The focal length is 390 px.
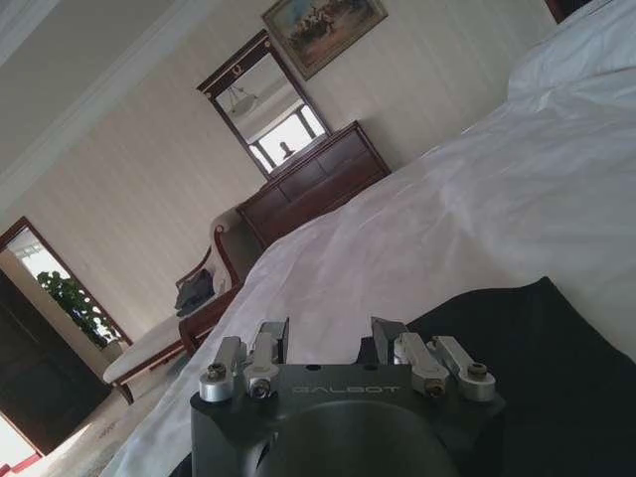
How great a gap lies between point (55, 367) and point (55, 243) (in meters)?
1.391

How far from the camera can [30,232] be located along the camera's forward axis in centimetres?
400.7

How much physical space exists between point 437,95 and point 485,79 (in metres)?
0.369

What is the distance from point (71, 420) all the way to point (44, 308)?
4.100 feet

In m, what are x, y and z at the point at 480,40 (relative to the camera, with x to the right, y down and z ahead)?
(1.266, -1.535, 2.933)

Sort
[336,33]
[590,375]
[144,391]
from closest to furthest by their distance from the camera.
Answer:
[590,375], [336,33], [144,391]

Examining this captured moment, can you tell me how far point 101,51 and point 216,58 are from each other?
875 millimetres

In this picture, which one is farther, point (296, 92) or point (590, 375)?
point (296, 92)

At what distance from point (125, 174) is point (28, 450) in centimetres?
281.5

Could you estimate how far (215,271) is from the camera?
10.949 ft

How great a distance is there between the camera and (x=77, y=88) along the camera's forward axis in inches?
128.60

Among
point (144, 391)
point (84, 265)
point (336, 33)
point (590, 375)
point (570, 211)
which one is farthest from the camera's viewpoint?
point (84, 265)

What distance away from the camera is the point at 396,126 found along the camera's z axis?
126.07 inches

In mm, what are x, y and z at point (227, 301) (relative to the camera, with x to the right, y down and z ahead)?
(-367, 253, 1650)

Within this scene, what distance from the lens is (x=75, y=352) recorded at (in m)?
4.469

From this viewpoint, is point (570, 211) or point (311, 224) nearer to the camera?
point (570, 211)

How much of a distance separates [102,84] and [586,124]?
3.795 meters

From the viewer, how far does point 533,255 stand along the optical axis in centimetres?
38.7

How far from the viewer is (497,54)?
2946 mm

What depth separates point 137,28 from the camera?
10.031ft

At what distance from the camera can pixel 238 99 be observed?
327.1 cm

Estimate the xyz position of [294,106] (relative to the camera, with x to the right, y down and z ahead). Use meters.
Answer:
(-0.160, -1.125, 3.233)
